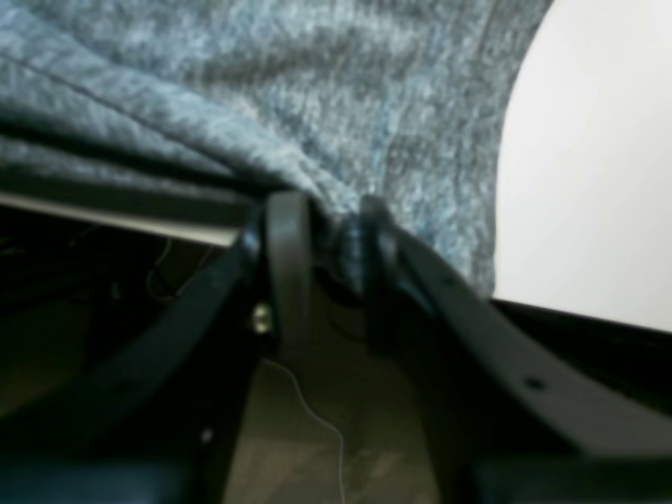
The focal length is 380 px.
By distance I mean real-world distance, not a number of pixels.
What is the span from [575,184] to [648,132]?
38 mm

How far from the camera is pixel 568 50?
0.140 metres

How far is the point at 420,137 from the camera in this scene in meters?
0.131

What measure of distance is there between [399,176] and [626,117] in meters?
0.095

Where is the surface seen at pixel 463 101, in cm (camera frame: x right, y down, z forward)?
(4.3, -5.1, 13.1)

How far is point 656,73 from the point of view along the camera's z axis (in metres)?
0.148

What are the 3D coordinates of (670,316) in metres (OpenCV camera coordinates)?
(0.139, 0.027, 0.159)

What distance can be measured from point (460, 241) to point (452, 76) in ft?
0.185

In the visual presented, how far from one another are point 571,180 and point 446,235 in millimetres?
59

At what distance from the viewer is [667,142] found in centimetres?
15.2

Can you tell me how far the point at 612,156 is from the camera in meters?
0.148

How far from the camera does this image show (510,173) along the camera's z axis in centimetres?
13.7

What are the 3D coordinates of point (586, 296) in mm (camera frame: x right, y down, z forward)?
(98, 17, 150)

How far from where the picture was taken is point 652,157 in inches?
5.94

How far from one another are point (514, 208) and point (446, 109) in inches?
1.73

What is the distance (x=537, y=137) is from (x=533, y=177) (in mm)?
14

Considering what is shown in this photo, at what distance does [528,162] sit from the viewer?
0.462 ft

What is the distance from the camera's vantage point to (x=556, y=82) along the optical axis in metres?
0.140
